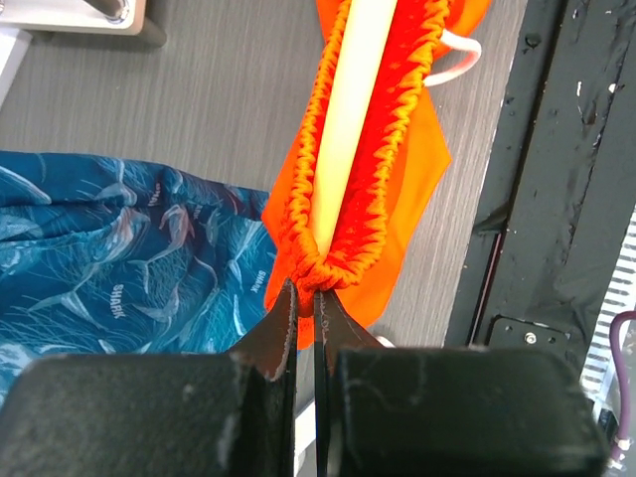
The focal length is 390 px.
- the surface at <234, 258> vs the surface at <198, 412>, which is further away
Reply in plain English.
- Of the two, the surface at <234, 258> and the surface at <198, 412>, the farther is the surface at <234, 258>.
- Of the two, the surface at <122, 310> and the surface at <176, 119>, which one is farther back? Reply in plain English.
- Ranking the surface at <122, 310> and the surface at <176, 119> by depth, the farther comes out as the surface at <176, 119>.
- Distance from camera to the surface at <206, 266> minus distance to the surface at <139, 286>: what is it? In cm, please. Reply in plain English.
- Seen from the camera, the surface at <206, 266> lies further off than the surface at <139, 286> by about 8.9 centimetres.
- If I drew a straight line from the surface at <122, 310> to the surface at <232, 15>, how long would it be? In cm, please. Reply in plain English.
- The distance from the surface at <122, 310> to the surface at <232, 15> is 34.6 centimetres.
